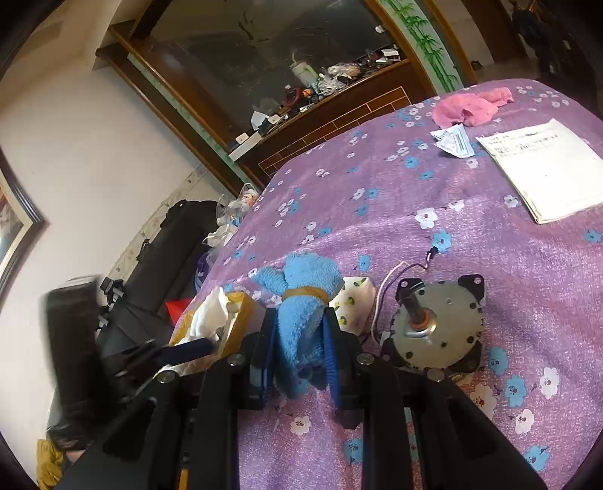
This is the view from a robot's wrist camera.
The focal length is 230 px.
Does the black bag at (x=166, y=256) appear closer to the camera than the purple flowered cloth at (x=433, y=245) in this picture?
no
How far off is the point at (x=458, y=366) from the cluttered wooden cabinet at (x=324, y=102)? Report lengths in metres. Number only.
1.165
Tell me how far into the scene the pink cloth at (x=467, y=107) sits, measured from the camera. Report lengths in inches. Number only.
10.8
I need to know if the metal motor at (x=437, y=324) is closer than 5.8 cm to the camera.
no
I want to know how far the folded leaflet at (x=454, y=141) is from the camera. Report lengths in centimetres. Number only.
26.4
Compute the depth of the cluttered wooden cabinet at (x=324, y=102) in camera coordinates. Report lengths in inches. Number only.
37.2
